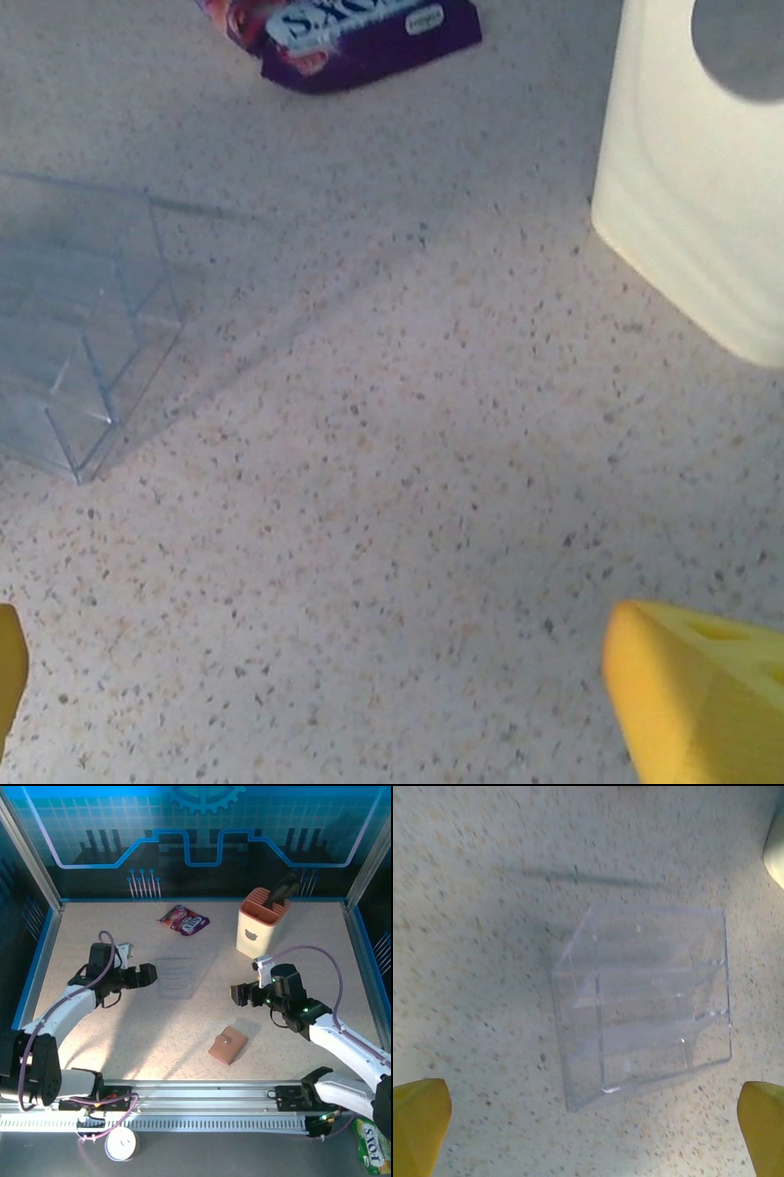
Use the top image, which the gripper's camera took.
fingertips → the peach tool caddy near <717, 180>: 20.8 cm.
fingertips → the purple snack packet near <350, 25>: 35.6 cm.
